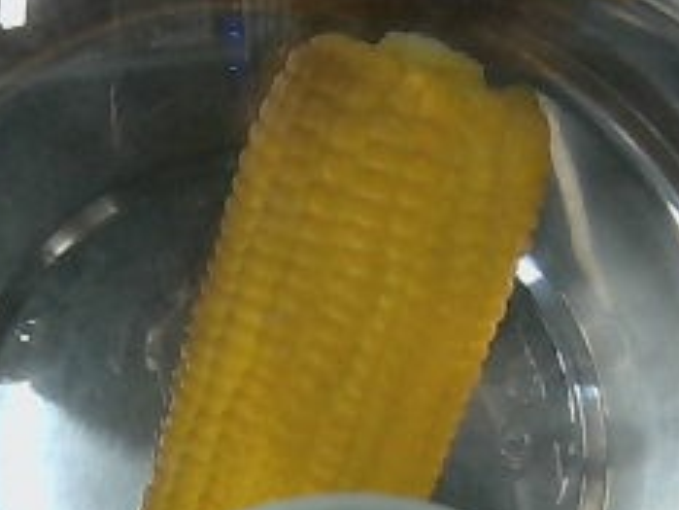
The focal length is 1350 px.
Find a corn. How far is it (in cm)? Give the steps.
Location: (383, 208)
Edge pixels: (208, 278), (479, 369)
Size in pixels = √((479 - 208)² + (369 - 278)²) = 286 px
Physical size ≈ 4.8 cm
Depth = focal length · physical size / size in pixels = 1350 · 4.8 / 286 = 22.7 cm
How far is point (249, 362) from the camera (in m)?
0.222
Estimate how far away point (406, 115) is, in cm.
21.0
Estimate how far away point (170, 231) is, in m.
0.275
